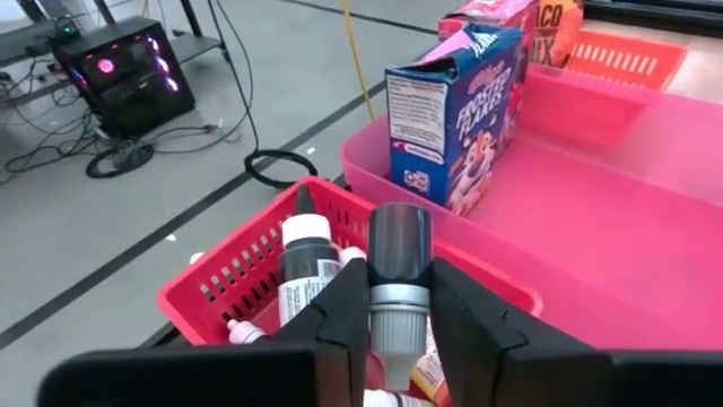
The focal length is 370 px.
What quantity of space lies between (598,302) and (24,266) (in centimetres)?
187.5

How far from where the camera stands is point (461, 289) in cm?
8.2

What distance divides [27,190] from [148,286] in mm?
1017

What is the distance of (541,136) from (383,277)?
28.4 cm

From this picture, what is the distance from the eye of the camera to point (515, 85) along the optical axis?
28.0 centimetres

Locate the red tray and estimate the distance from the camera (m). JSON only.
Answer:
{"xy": [243, 266], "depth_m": 0.211}

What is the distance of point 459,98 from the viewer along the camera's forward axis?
0.186 m

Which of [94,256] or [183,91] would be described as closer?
[94,256]

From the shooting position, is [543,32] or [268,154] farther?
[268,154]

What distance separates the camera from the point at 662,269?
23.0 centimetres

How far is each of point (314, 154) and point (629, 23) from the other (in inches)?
53.89

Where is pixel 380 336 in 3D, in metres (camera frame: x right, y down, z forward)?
(0.004, 0.033, 0.092)

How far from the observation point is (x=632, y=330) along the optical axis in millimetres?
160

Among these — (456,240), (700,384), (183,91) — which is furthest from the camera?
(183,91)

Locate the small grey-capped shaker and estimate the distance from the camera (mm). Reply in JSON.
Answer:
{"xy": [397, 282], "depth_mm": 95}

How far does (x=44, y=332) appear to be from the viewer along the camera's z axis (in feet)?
3.867

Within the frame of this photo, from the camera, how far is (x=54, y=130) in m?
2.057

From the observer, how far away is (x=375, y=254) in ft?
0.329

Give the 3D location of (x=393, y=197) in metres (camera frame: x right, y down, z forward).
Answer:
(0.017, -0.006, 0.210)
